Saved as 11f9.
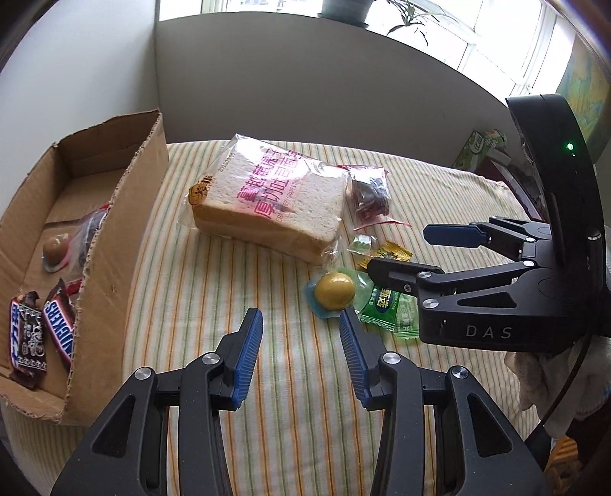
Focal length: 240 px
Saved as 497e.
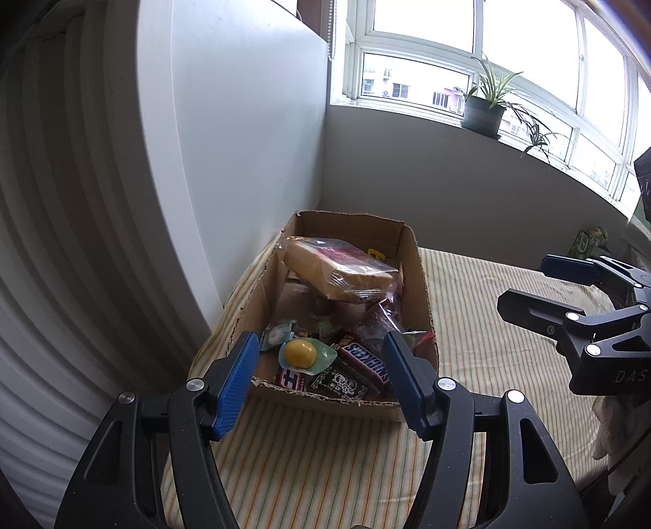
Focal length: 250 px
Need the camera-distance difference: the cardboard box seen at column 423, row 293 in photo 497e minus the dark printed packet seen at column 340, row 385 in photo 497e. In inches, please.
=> The cardboard box seen at column 423, row 293 in photo 497e is 1.4 inches farther back.
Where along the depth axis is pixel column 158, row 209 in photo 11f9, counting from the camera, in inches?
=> Roughly 7.0 inches from the viewpoint.
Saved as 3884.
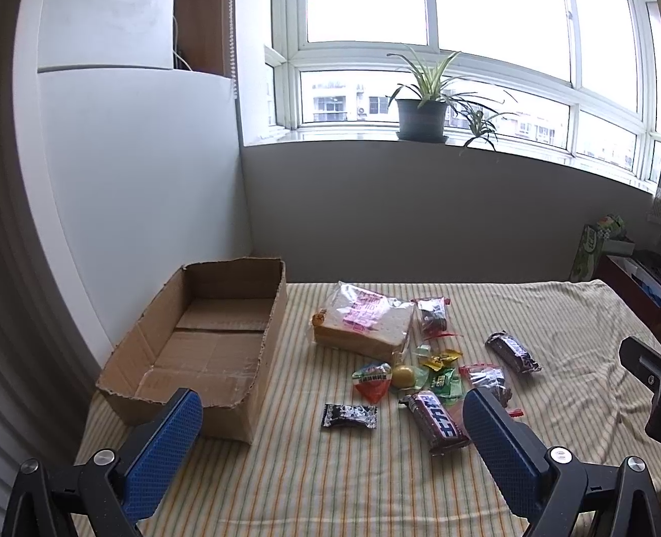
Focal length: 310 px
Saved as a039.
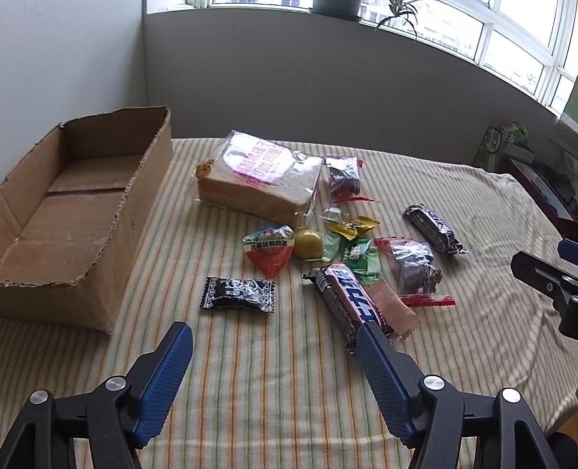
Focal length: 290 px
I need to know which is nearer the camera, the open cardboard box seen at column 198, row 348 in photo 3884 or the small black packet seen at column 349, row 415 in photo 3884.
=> The nearer one is the small black packet.
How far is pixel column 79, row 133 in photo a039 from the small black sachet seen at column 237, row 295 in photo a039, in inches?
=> Roughly 12.3 inches in a straight line.
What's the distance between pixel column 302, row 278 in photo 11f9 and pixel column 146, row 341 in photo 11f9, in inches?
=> I get 4.6 inches.
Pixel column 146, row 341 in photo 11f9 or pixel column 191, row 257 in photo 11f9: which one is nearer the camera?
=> Pixel column 146, row 341 in photo 11f9 is closer to the camera.
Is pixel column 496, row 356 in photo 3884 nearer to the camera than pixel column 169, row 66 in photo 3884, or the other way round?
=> It's pixel column 496, row 356 in photo 3884.
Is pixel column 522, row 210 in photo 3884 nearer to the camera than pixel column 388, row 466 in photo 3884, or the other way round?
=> Pixel column 388, row 466 in photo 3884 is closer to the camera.
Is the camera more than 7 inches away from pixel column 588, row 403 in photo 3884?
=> yes
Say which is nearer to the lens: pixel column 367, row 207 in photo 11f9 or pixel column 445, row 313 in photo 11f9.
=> The closer one is pixel column 445, row 313 in photo 11f9.
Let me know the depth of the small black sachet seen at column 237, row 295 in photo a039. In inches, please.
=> That's 7.6 inches.
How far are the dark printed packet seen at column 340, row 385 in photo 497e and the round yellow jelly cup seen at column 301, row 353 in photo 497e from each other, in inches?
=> Somewhere around 1.8 inches.
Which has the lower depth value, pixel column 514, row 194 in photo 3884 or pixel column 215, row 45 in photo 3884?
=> Pixel column 215, row 45 in photo 3884 is nearer.
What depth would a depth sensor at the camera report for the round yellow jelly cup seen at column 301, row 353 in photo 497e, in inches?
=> It's roughly 8.1 inches from the lens.
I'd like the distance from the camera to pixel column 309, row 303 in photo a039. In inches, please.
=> Its depth is about 8.2 inches.
